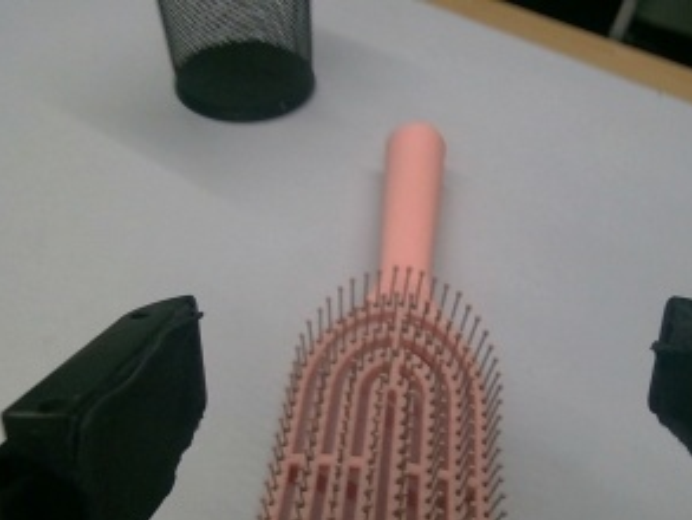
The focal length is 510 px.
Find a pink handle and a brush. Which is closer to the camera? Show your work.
Pink handle: at (414, 147), depth ≈ 24.0 cm
Brush: at (383, 497), depth ≈ 16.0 cm
Compare the depths: 16.0 < 24.0
Answer: brush
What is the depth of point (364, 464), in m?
0.161
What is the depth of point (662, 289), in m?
0.237
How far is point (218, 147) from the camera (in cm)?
27.3
